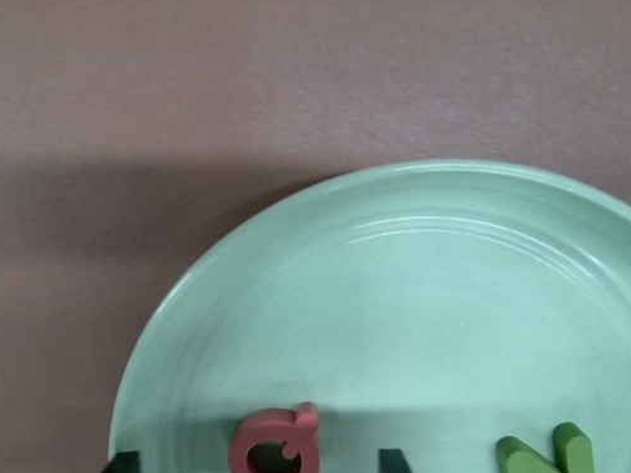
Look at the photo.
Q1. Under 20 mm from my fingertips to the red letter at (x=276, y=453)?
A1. Yes.

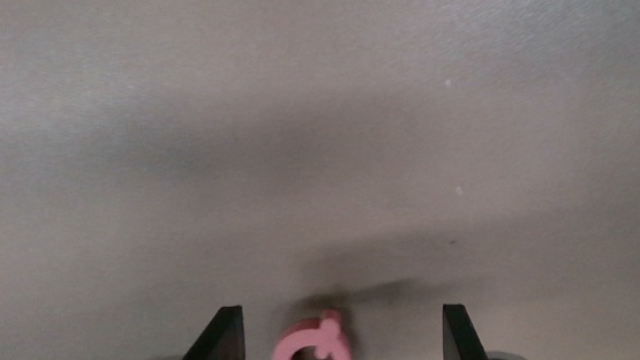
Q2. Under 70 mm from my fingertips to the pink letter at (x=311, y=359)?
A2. Yes.

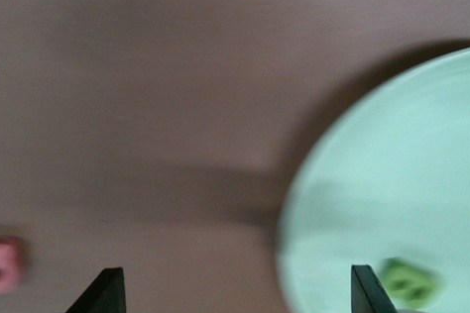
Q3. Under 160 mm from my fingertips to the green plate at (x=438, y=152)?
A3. Yes.

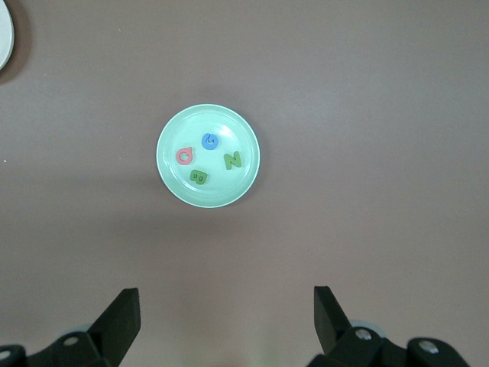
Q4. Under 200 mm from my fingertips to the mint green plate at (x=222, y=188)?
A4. No.

